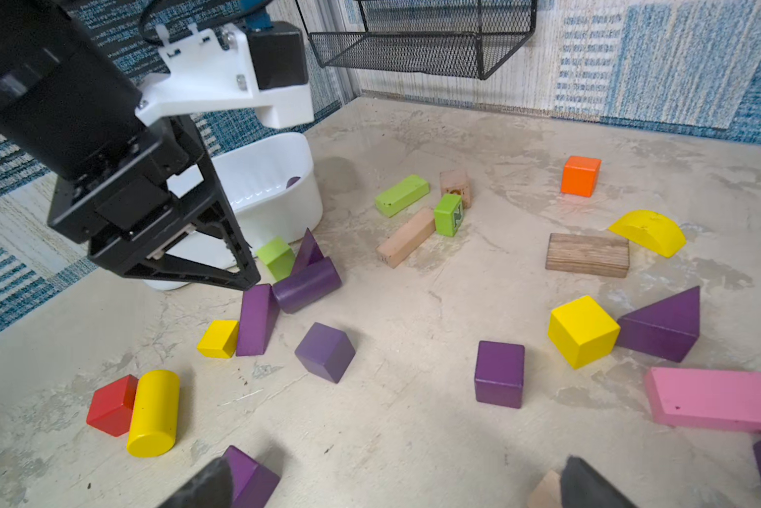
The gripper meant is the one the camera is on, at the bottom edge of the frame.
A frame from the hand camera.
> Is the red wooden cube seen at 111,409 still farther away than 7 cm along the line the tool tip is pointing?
yes
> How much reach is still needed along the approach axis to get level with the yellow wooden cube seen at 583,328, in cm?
Roughly 12.4 cm.
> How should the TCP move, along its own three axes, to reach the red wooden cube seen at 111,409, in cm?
The TCP reaches the red wooden cube seen at 111,409 after a tool-frame translation of 22.9 cm left, 10.8 cm down and 13.3 cm forward.
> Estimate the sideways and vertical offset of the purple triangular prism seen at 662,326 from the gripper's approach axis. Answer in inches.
Go 6.4 in right and 0.9 in down.
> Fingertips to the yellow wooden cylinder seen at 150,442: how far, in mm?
I estimate 246 mm.
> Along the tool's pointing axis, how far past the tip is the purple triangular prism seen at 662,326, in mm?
I'd say 116 mm.
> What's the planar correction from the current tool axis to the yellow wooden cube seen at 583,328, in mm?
It's 120 mm right and 30 mm down in the gripper's frame.
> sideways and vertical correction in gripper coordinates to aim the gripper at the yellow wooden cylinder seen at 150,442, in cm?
Shift 18.6 cm left and 11.6 cm down.
